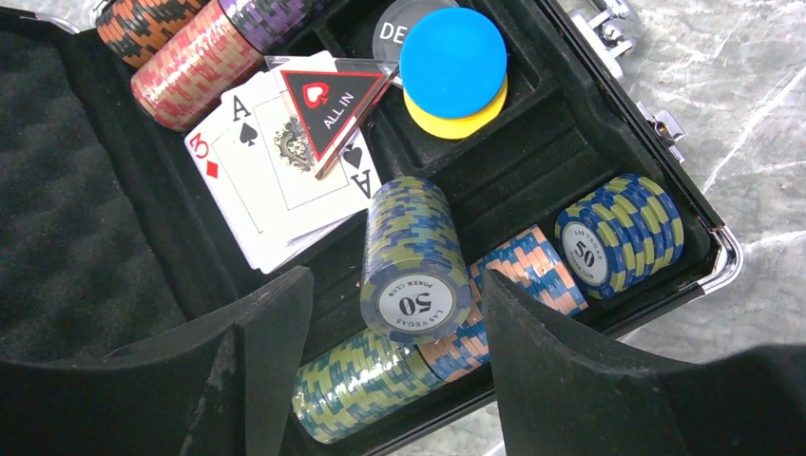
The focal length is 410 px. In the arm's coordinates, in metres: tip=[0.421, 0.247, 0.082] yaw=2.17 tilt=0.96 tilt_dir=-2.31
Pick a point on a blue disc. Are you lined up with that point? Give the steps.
Blue disc: at (454, 49)
Going straight down, the gripper lands at: (394, 277)
Offset right in the picture ≈ 0.013 m
Offset up in the picture ≈ 0.101 m
Picture right, in the arm's axes = (cos(yaw), sin(yaw)) = (cos(2.17), sin(2.17)) = (-0.564, 0.826)
Picture up, in the arm's axes = (-sin(yaw), cos(yaw)) = (-0.826, -0.564)
Move = offset right × picture right + offset up × picture up = 0.013 × (-0.564, 0.826) + 0.101 × (-0.826, -0.564) = (-0.091, -0.046) m
Goal = tip + move = (0.421, 0.247) + (-0.091, -0.046) = (0.330, 0.201) m
Length of the move = √((-0.091)² + (-0.046)²) = 0.102 m
Lined up (within 0.02 m)? 0.102 ≥ 0.02, so no
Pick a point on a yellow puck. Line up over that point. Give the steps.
Yellow puck: at (449, 128)
Going straight down, the gripper lands at: (394, 277)
Offset right in the picture ≈ 0.009 m
Offset up in the picture ≈ 0.068 m
Picture right, in the arm's axes = (cos(yaw), sin(yaw)) = (cos(2.17), sin(2.17)) = (-0.564, 0.826)
Picture up, in the arm's axes = (-sin(yaw), cos(yaw)) = (-0.826, -0.564)
Move = offset right × picture right + offset up × picture up = 0.009 × (-0.564, 0.826) + 0.068 × (-0.826, -0.564) = (-0.061, -0.031) m
Goal = tip + move = (0.421, 0.247) + (-0.061, -0.031) = (0.360, 0.216) m
Length of the move = √((-0.061)² + (-0.031)²) = 0.068 m
Lined up to begin with (within 0.02 m)? 0.068 ≥ 0.02, so no
